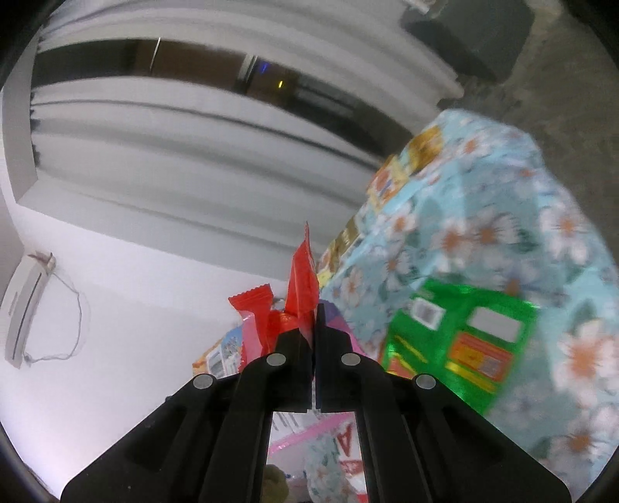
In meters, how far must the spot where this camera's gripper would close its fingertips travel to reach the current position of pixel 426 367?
0.152

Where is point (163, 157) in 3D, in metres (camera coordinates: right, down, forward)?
(-0.698, -0.455, 0.881)

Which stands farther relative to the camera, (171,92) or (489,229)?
(171,92)

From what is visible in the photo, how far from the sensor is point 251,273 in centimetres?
126.2

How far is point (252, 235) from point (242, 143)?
0.503 m

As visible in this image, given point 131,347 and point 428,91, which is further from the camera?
point 131,347

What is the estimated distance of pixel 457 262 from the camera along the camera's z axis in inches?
7.83

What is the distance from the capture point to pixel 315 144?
0.932 meters

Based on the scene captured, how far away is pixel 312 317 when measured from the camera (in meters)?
0.110

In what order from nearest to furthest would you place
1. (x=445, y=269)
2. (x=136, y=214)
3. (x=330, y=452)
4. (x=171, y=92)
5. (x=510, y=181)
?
(x=510, y=181) < (x=445, y=269) < (x=330, y=452) < (x=171, y=92) < (x=136, y=214)

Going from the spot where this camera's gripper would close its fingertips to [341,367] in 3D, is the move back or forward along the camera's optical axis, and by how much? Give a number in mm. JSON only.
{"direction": "back", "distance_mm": 53}

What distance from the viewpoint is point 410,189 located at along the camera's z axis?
280mm

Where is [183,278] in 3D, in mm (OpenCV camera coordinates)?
(-710, 130, 1168)

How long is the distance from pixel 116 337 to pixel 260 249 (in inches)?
46.76

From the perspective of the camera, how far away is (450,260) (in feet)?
0.677

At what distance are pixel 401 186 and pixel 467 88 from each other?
0.830 meters

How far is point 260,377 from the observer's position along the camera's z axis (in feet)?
0.227

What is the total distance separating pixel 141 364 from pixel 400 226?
5.634ft

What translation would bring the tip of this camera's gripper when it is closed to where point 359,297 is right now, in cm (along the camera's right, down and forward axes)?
(6.3, 2.3, 20.0)

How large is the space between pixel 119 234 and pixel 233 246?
70.7 centimetres

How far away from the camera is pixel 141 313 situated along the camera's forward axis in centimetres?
115.9

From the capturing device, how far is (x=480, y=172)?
18.6cm

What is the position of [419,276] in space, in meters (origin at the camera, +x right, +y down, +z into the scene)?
(0.114, 0.023, 0.239)

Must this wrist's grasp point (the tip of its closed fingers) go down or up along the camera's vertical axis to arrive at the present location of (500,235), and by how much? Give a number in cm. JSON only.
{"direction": "up", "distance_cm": 5.3}

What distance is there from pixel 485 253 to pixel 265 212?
42.62 inches

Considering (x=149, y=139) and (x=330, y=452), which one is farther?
(x=149, y=139)

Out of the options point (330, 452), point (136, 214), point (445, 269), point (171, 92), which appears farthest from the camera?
point (136, 214)
